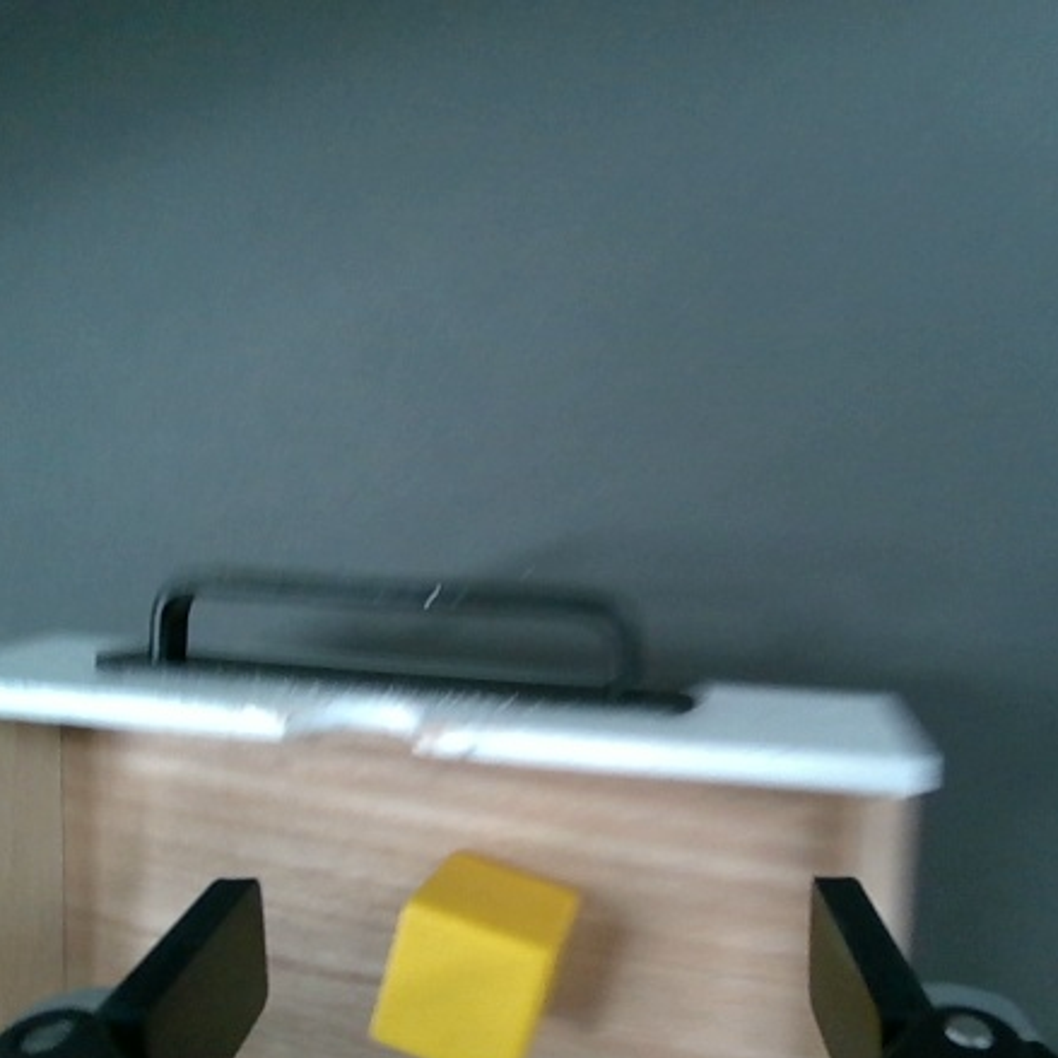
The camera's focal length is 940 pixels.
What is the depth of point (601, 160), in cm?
40.2
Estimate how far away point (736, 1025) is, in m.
0.340
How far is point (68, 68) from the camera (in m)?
0.428
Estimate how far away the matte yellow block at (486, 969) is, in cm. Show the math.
True span ≈ 5.1 cm
Edge pixels: (394, 939), (547, 990)
Span in pixels = √((547 - 394)² + (990 - 939)²) = 161 px
Distance = focal length × true span / span in pixels = 940 × 5.1 / 161 = 29.8 cm
